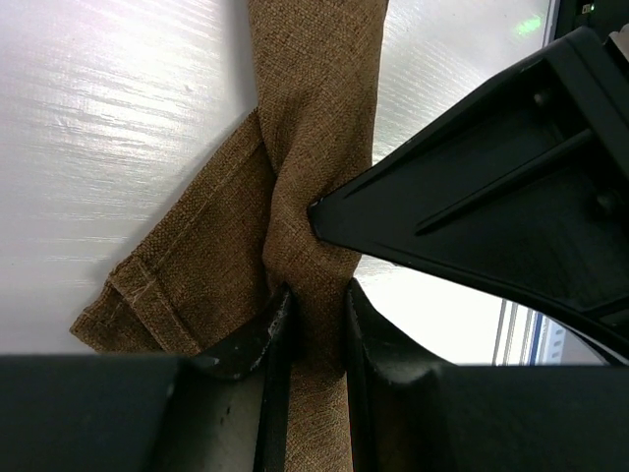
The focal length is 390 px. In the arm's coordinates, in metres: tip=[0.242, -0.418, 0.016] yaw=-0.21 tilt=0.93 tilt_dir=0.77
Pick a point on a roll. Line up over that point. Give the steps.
Roll: at (314, 118)
Going straight down, the gripper lands at: (298, 279)
Offset right in the image ≈ -0.007 m, after correcting for the viewing angle (in raw pixels, the point is right of the landing spot)
Offset up in the image ≈ 0.061 m
Image right, in the arm's axes = (cos(yaw), sin(yaw)) = (cos(-0.21), sin(-0.21)) = (0.978, -0.208)
Image up, in the arm's axes = (-sin(yaw), cos(yaw)) = (0.208, 0.978)
Move = offset right × image right + offset up × image up = -0.007 × (0.978, -0.208) + 0.061 × (0.208, 0.978) = (0.006, 0.061) m
Goal = tip + move = (0.242, -0.418) + (0.006, 0.061) = (0.248, -0.357) m
Distance to move = √(0.006² + 0.061²) = 0.061 m
Lined up to begin with (within 0.02 m)? 0.061 ≥ 0.02, so no
